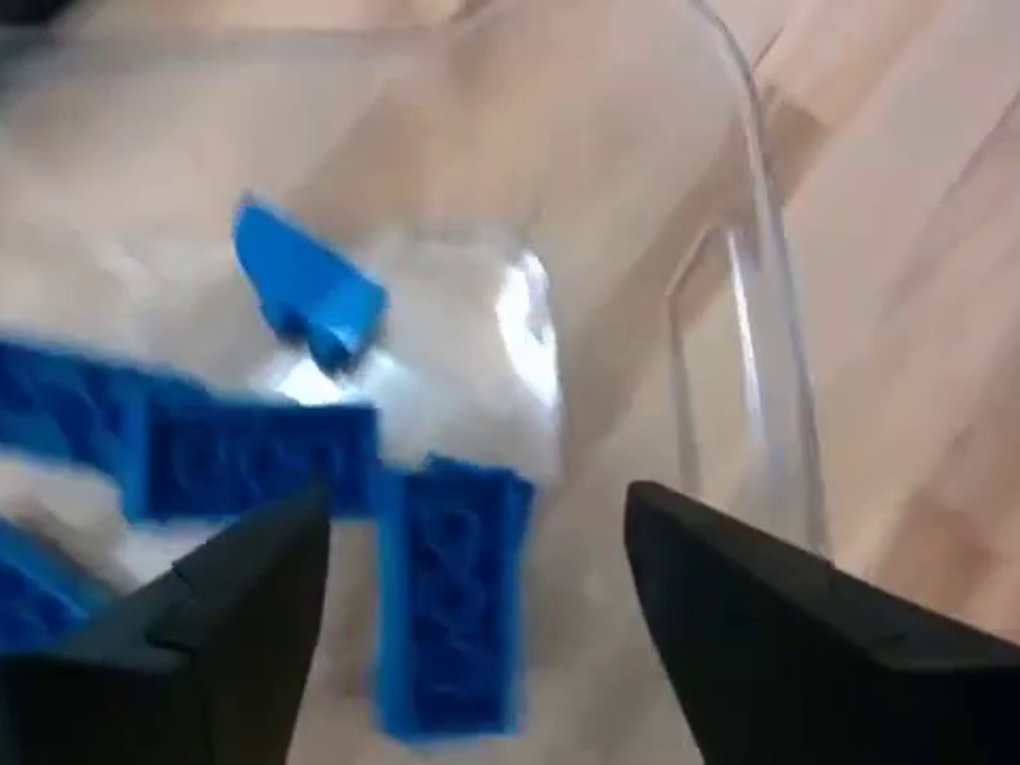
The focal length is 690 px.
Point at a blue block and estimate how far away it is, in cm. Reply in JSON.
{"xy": [449, 506], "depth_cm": 17.2}
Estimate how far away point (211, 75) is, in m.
0.227
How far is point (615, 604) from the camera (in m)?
0.215
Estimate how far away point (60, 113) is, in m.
0.221
